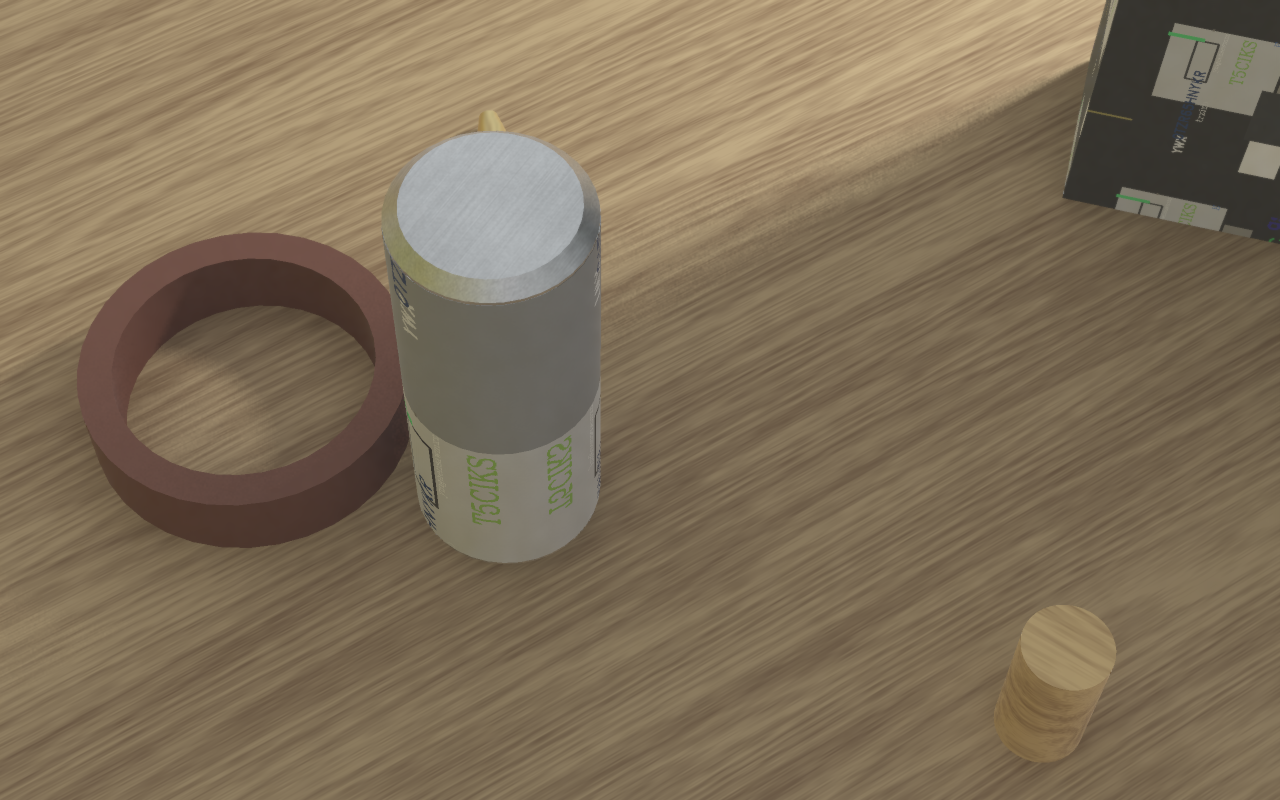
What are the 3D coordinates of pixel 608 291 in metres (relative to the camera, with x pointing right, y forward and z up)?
(-0.010, 0.668, 0.034)

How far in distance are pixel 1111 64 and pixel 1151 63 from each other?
1.2 centimetres

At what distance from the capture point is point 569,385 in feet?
1.796

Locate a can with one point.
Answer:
(499, 340)

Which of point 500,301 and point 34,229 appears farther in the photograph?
point 34,229

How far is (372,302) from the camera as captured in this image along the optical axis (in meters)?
0.635

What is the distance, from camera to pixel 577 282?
51.5 centimetres

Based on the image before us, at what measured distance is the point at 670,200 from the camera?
688mm

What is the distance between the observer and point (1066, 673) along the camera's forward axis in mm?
548

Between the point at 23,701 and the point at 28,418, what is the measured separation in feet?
0.306

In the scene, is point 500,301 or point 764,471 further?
point 764,471

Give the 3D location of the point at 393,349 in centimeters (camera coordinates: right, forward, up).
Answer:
(-7.2, 62.5, 1.5)

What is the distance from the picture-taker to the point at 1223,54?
622 mm

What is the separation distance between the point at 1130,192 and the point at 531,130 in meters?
0.194

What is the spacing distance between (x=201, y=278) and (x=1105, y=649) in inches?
11.26

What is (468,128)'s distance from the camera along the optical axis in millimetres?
704

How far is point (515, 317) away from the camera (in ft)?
1.675

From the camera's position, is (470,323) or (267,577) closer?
(470,323)
